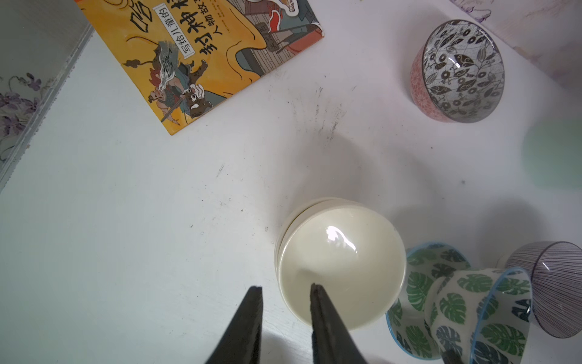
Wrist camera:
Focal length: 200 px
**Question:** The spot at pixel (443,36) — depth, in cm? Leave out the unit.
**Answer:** 25.6

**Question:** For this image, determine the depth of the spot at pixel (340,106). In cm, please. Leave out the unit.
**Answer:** 27.5

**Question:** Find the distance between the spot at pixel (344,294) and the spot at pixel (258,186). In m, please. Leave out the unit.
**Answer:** 0.147

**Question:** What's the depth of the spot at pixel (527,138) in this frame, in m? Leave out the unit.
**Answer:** 0.326

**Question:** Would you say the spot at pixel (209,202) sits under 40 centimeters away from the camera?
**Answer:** Yep.

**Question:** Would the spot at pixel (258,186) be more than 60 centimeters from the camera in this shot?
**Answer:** Nope.

